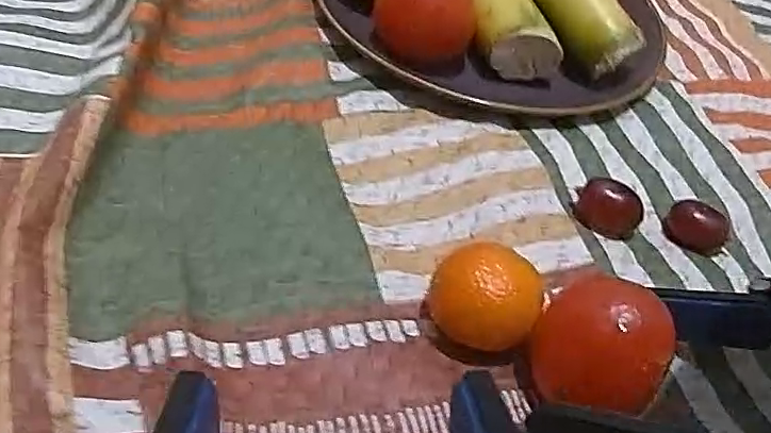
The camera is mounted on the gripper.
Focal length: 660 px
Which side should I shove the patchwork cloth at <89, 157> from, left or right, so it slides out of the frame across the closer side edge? right
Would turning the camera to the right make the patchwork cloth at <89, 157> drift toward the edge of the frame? yes
